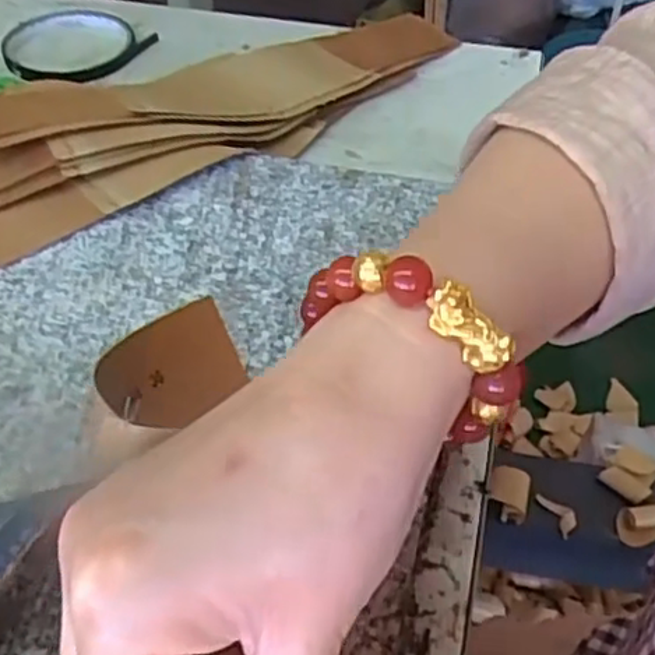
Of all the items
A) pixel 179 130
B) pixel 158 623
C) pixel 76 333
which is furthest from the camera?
pixel 179 130

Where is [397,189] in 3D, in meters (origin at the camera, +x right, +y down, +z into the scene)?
(0.036, -0.071, 0.429)

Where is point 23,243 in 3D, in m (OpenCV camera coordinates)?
(-0.144, -0.040, 0.403)

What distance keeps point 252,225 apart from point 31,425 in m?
0.143

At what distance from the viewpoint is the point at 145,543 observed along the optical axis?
17.3 centimetres

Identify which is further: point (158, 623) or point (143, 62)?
point (143, 62)

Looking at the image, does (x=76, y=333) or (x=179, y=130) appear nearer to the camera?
(x=76, y=333)

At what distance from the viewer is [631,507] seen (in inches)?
33.17

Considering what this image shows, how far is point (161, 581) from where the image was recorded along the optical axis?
17.1 centimetres

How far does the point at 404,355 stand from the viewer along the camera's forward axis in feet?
0.646

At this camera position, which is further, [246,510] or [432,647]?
[432,647]

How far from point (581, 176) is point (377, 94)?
30.6 centimetres

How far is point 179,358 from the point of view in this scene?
12.55 inches

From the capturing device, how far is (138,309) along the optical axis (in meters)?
0.373

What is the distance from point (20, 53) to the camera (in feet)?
1.842

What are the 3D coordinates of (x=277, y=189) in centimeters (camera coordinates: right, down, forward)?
(-2.5, -7.1, 42.9)

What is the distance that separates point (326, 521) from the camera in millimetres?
177

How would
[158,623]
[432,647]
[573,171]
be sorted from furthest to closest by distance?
[432,647], [573,171], [158,623]

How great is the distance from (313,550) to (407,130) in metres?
0.378

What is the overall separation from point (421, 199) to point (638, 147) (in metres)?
0.180

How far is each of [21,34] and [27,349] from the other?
324 millimetres

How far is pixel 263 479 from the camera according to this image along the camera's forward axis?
17.7 centimetres

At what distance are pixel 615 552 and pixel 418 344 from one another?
0.715 metres
